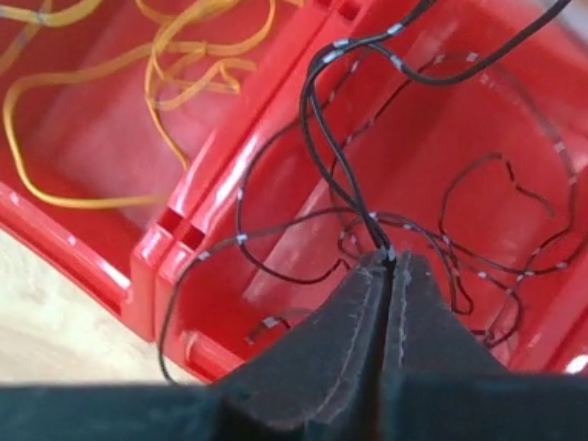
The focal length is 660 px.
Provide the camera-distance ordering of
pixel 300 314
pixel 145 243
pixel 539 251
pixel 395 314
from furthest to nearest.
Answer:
pixel 300 314
pixel 539 251
pixel 145 243
pixel 395 314

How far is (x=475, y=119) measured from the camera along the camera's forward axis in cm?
27.4

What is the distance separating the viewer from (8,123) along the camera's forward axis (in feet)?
0.94

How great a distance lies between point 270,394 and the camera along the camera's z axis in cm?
7.5

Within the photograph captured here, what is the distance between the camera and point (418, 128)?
280 millimetres

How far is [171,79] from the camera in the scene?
11.98 inches

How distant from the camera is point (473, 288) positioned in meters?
0.27

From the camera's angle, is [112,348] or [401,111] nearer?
[401,111]

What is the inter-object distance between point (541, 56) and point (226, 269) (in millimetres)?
136

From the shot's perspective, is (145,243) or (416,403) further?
(145,243)

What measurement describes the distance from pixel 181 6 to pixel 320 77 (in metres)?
0.12

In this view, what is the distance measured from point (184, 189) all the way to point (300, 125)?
0.04 meters

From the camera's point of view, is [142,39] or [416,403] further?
[142,39]

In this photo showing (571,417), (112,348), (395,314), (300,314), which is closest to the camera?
(571,417)

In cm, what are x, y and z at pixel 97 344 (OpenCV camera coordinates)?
(-8.6, 5.5, 31.7)

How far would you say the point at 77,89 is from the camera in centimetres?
31.7

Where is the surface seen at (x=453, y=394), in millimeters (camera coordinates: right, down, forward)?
(8, 9, 32)

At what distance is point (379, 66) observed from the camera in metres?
0.25

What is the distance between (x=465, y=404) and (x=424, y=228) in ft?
0.82

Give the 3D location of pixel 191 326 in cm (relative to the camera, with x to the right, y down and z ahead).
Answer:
(-3.6, 3.9, 25.5)

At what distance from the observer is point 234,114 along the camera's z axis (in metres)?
0.22

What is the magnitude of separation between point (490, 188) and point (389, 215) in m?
0.04

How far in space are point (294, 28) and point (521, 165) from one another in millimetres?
116
